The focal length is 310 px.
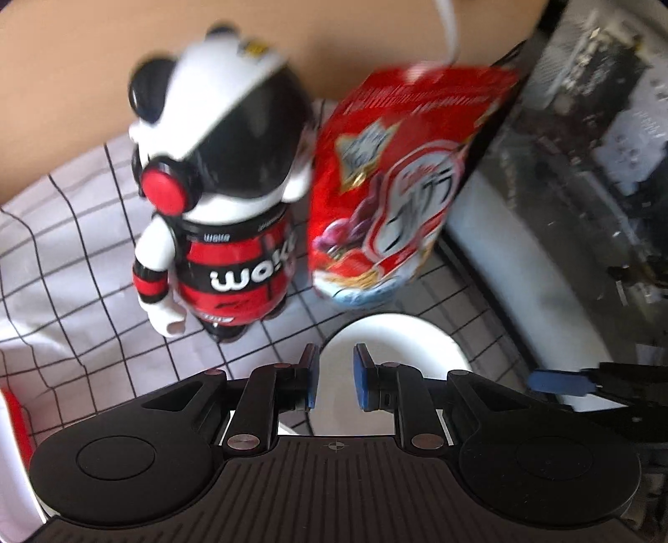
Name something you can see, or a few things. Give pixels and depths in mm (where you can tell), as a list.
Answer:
- checked cloth (63, 251)
- panda-shaped bottle (217, 209)
- white bowl (397, 347): 252 mm

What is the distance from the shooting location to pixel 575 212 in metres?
0.22

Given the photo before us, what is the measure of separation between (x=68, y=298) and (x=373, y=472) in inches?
10.88

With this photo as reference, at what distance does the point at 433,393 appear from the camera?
0.09 meters

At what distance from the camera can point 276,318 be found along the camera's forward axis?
0.950 ft

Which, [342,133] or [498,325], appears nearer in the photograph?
[342,133]

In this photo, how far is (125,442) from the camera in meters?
0.05

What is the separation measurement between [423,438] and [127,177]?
285 millimetres

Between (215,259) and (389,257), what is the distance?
13.2 centimetres

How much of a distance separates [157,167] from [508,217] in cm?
31.6

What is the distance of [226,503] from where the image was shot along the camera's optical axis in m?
0.04

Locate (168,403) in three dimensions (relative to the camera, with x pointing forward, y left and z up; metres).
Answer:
(0.072, 0.045, -0.035)

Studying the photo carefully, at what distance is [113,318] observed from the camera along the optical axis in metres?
0.23

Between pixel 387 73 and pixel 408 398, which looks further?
pixel 387 73

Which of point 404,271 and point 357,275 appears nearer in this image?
point 357,275

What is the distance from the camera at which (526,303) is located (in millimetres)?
298

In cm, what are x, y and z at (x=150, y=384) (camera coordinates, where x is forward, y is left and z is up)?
(22.8, 15.9, -9.5)

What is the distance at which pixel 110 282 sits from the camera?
8.89 inches
